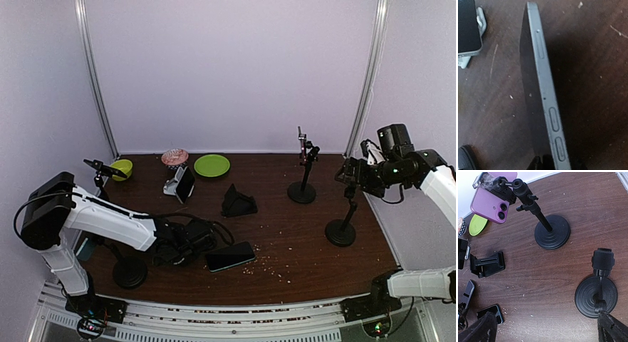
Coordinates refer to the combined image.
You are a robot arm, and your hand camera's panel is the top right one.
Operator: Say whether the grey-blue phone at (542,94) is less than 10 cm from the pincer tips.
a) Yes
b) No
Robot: a
